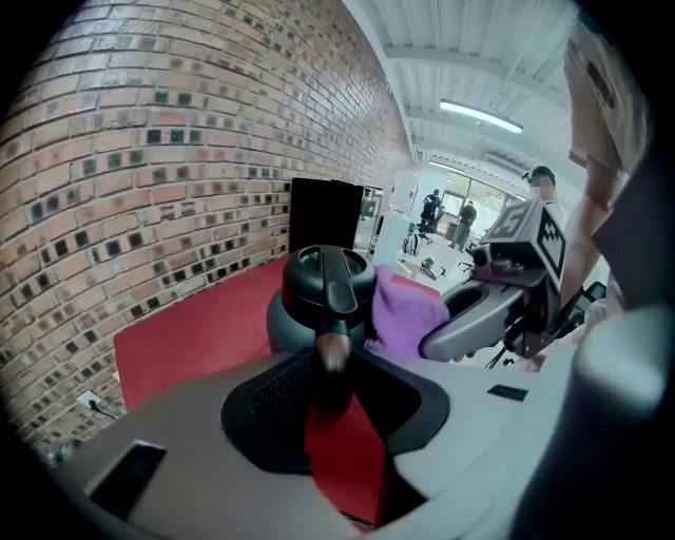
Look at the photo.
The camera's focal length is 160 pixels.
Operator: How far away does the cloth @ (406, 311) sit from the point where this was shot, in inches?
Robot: 4.9in
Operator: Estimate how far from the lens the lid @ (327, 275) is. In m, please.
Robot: 0.126m
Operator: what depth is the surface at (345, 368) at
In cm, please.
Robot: 9.4cm
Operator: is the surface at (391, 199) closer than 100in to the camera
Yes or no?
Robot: Yes
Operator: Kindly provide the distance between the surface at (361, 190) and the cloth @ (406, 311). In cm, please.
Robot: 61.0cm
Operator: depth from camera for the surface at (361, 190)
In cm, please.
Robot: 62.2cm
